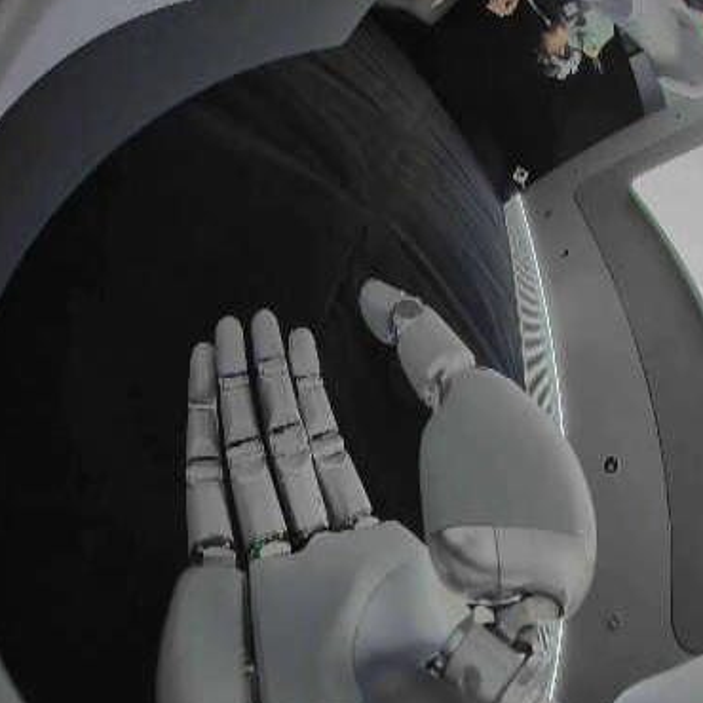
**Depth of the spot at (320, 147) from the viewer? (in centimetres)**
83.4

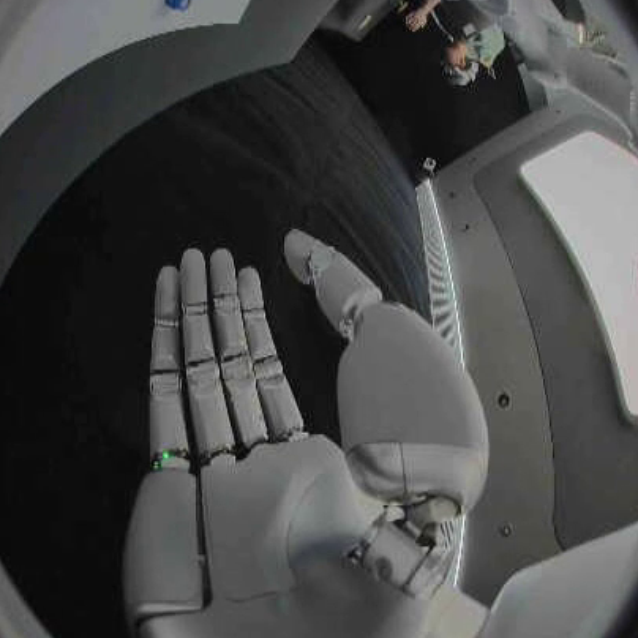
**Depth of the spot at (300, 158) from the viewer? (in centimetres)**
95.1

